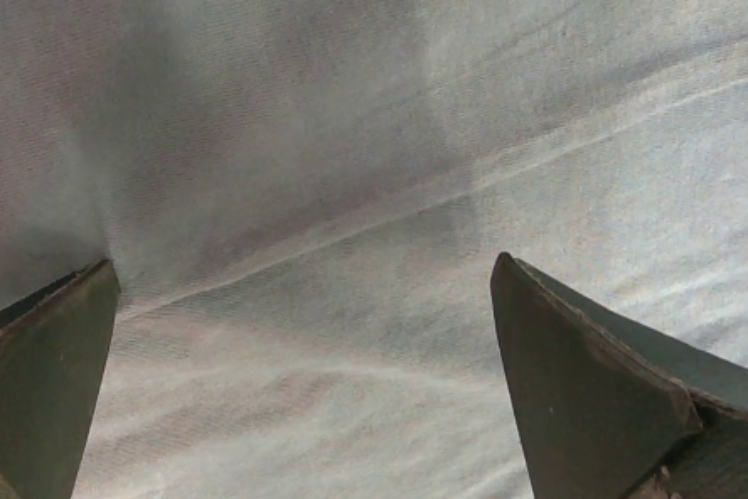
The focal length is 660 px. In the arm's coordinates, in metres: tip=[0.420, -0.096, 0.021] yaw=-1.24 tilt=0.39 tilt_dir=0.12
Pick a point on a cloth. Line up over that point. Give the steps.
Cloth: at (292, 51)
Going straight down, the gripper lands at: (296, 243)
Gap right in the picture: about 0.000 m
Gap up in the picture: about 0.047 m
Picture right, in the arm's axes = (cos(yaw), sin(yaw)) = (cos(-1.24), sin(-1.24)) = (0.325, -0.946)
Picture up, in the arm's axes = (-sin(yaw), cos(yaw)) = (0.946, 0.325)
Move = gap right * picture right + gap up * picture up = 0.000 * (0.325, -0.946) + 0.047 * (0.946, 0.325) = (0.044, 0.015) m
New position = tip + move = (0.420, -0.096) + (0.044, 0.015) = (0.464, -0.081) m
Length of the move = sqrt(0.044^2 + 0.015^2) = 0.046 m
Lined up before the move (within 0.02 m)? 0.046 >= 0.02, so no
